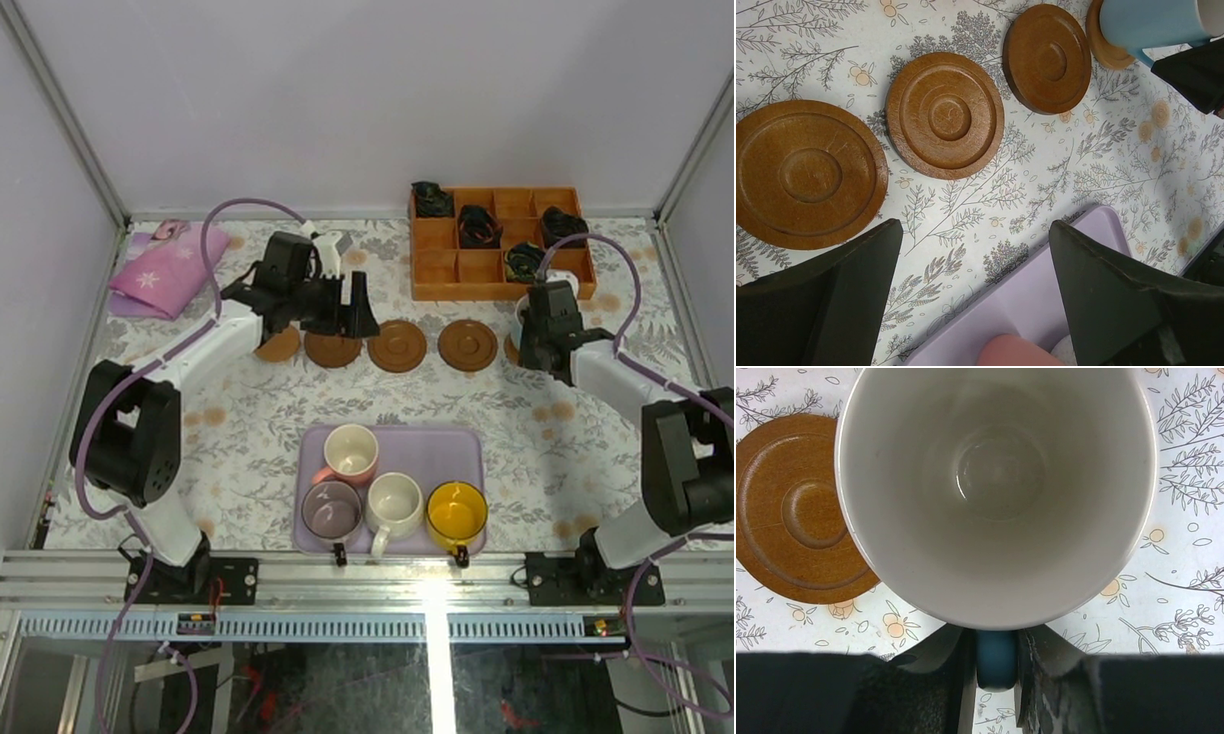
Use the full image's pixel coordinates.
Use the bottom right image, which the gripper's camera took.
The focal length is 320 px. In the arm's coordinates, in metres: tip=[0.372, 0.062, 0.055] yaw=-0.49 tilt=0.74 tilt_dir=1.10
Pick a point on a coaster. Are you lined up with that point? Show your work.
Coaster: at (796, 507)
Where the gripper would land, going straight down: (996, 602)
Gap right in the picture ≈ -0.120 m
Gap up in the picture ≈ 0.046 m
Picture right, in the arm's axes = (cos(yaw), sin(yaw)) = (cos(-0.49), sin(-0.49)) = (0.882, -0.471)
Picture up, in the arm's axes = (-sin(yaw), cos(yaw)) = (0.471, 0.882)
Move = gap right * picture right + gap up * picture up = -0.120 * (0.882, -0.471) + 0.046 * (0.471, 0.882) = (-0.084, 0.097) m
Goal = tip + move = (0.372, 0.062) + (-0.084, 0.097) = (0.288, 0.159) m
Length of the move = sqrt((-0.084)^2 + 0.097^2) = 0.128 m
Lined up (within 0.02 m)? 0.128 >= 0.02, so no
